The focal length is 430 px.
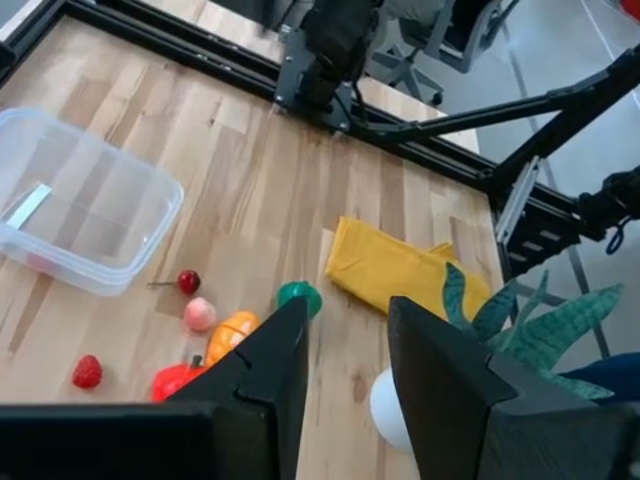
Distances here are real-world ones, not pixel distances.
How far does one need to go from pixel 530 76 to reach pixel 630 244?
4.672 feet

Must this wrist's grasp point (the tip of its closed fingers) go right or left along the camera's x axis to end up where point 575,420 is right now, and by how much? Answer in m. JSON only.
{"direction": "right", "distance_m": 0.016}

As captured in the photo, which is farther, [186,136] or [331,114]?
[331,114]

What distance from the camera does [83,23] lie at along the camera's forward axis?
0.585 metres

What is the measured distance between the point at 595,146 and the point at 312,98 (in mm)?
3401

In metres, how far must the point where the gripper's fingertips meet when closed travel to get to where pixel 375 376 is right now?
0.413

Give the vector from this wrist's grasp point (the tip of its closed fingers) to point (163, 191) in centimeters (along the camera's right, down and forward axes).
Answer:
(-16.5, -6.8, 31.8)

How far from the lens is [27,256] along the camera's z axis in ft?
1.218

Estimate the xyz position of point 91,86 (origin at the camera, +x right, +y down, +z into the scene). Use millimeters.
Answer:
(-287, -193, 536)

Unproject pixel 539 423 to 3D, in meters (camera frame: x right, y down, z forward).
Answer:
(0.024, 0.020, 0.048)

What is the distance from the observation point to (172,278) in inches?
17.78

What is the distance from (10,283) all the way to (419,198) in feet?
1.814

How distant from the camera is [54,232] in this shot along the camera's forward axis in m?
0.422

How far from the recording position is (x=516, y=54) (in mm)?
3431

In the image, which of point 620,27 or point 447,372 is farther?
point 620,27

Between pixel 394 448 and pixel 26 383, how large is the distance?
1.167 ft

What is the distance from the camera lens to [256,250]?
1.689 feet

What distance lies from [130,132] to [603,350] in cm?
246.7

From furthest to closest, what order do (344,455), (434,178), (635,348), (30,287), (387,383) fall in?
(635,348)
(434,178)
(387,383)
(344,455)
(30,287)

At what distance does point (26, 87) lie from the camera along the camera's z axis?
0.494 metres

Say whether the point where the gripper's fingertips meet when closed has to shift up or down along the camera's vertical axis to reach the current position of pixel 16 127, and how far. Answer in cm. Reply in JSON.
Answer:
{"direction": "up", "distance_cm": 12.3}

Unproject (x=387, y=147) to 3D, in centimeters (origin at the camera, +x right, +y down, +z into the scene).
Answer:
(11.2, -15.5, 72.4)

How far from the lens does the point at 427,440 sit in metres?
0.079

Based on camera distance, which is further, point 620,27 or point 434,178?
point 620,27

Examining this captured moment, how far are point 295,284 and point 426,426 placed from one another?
393 mm

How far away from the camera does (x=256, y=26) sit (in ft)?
2.471

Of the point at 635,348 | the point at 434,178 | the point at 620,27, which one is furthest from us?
the point at 620,27
